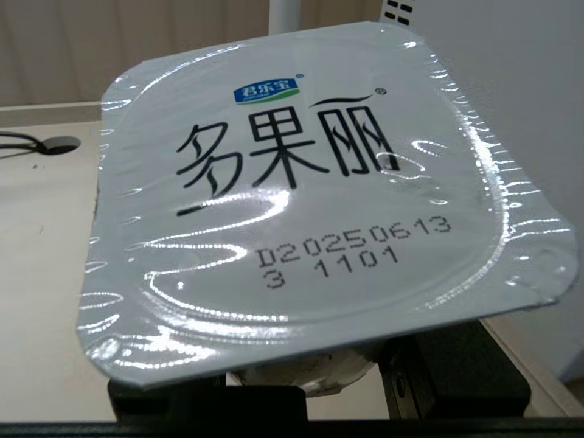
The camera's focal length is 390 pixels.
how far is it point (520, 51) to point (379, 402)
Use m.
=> 0.243 meters.
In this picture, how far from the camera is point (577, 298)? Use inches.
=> 9.5 inches.
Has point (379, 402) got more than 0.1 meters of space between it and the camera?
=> Yes.
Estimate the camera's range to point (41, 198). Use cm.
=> 43.7 centimeters.
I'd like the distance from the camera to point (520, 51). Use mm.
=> 253 millimeters.
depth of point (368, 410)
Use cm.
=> 27.0 centimeters.
